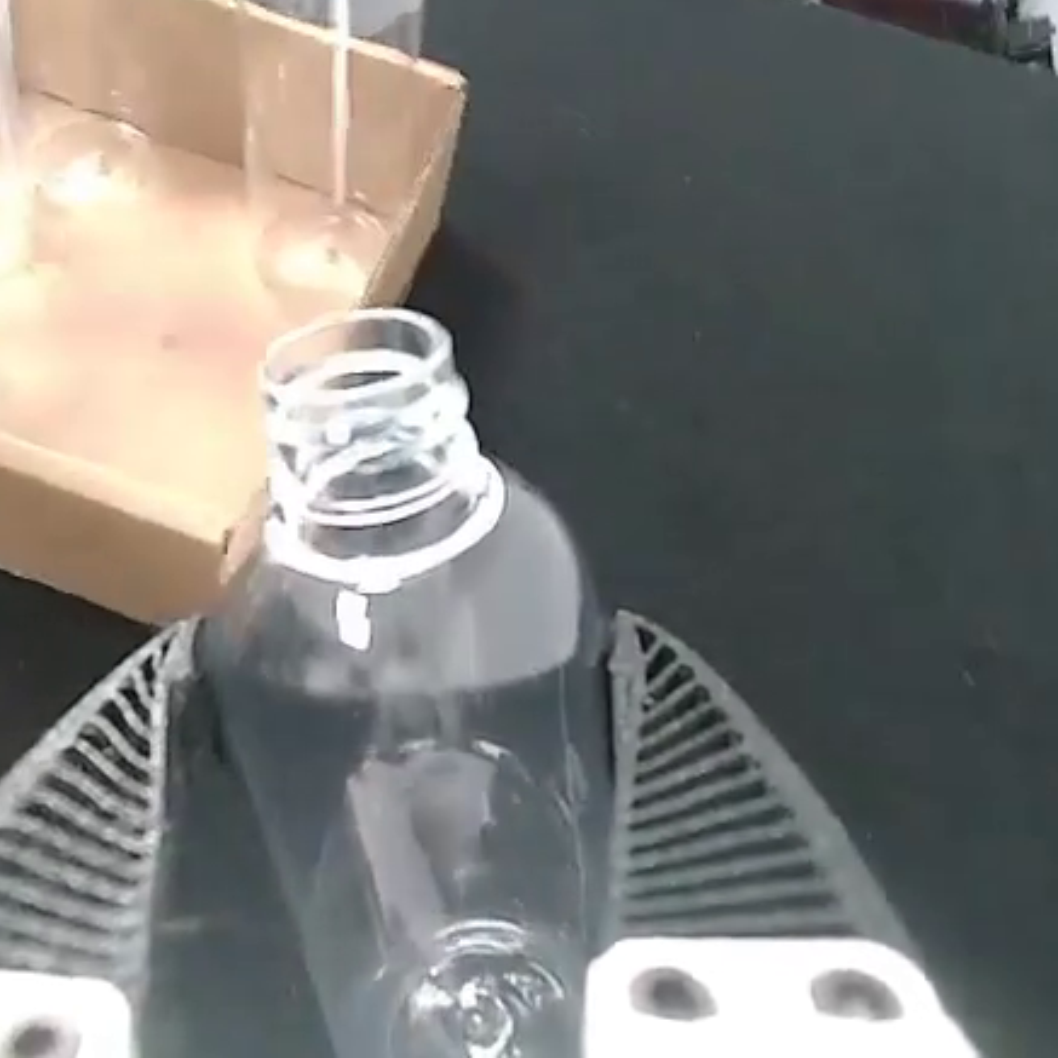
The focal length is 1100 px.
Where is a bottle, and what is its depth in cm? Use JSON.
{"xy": [403, 652], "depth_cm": 11.1}
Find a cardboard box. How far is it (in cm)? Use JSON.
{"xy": [122, 483], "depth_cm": 20.1}
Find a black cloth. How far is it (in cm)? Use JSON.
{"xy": [817, 294], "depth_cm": 30.3}
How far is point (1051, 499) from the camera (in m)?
0.274
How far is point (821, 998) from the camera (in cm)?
7.6
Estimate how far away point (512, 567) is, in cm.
11.3
